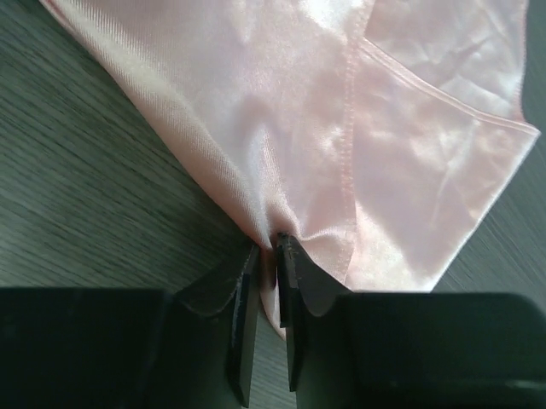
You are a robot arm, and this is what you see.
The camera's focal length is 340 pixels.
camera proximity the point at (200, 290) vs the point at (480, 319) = point at (480, 319)
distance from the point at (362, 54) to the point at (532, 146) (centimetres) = 23.1
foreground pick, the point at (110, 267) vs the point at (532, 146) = point at (110, 267)
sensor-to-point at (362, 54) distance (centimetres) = 18.1
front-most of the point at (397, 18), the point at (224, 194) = point at (224, 194)
